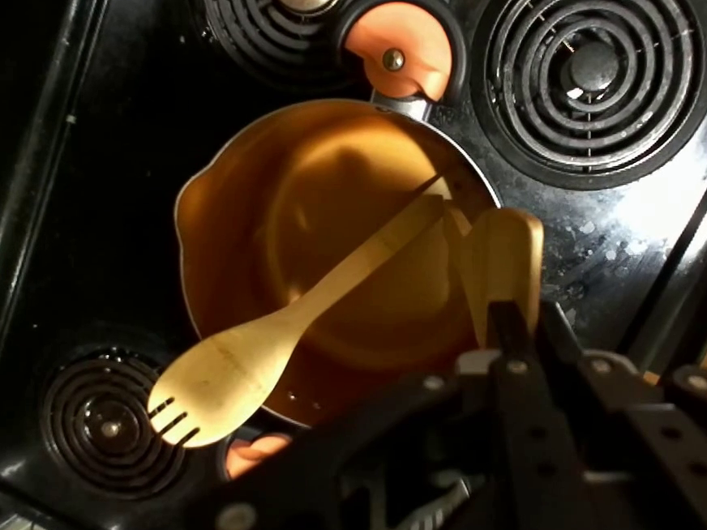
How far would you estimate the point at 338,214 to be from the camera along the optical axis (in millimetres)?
516

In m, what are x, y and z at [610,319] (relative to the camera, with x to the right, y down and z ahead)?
(0.212, 0.045, 0.472)

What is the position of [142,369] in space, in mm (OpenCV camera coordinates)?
(-197, 99, 582)

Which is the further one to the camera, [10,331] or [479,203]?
[10,331]

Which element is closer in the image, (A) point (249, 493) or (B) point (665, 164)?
(A) point (249, 493)

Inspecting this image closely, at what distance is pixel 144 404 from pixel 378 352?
23.3cm

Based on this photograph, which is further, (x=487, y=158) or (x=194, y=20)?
(x=194, y=20)

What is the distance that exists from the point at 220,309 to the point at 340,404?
115 mm

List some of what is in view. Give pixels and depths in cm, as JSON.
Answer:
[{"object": "paler forked wooden spoon", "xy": [222, 381], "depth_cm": 40.5}]

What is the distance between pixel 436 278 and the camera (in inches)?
19.87

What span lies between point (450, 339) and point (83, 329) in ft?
1.152

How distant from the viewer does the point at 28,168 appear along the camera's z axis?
0.565 meters

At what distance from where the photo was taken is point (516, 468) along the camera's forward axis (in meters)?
0.086

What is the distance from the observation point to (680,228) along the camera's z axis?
1.466ft

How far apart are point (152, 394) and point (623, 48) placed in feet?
1.361

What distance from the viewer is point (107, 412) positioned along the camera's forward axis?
23.54 inches

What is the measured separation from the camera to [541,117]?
1.513 feet

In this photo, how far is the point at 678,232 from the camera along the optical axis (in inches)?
17.63
